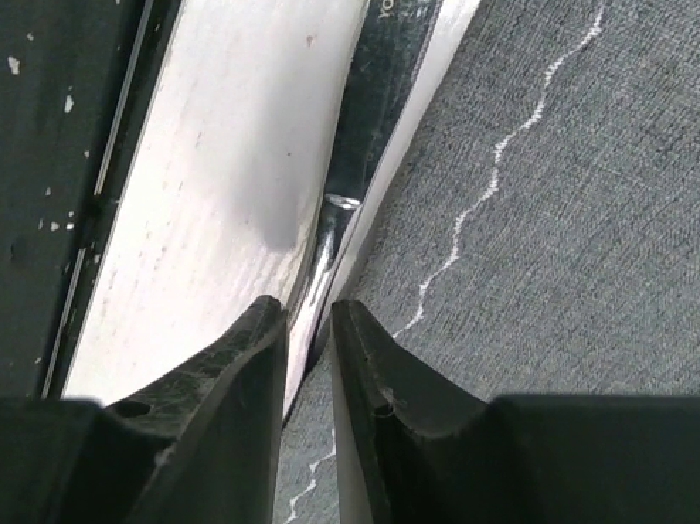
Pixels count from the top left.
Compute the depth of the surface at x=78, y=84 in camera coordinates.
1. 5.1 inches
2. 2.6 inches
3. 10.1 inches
1

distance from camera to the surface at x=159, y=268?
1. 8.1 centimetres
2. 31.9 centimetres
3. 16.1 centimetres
3

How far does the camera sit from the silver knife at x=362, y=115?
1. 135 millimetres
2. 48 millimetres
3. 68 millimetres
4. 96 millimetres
1

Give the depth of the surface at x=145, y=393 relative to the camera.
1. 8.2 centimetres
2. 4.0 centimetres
1

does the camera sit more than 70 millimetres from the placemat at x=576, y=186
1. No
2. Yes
2

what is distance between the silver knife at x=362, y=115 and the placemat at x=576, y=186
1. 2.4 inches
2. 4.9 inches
1

